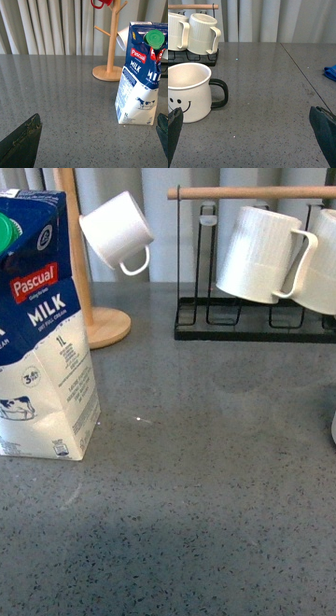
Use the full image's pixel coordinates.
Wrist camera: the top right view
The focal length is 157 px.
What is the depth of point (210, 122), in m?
0.30
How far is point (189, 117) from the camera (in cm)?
28.5
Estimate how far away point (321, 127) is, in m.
0.09
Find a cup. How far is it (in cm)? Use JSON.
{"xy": [185, 90], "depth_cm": 25.4}
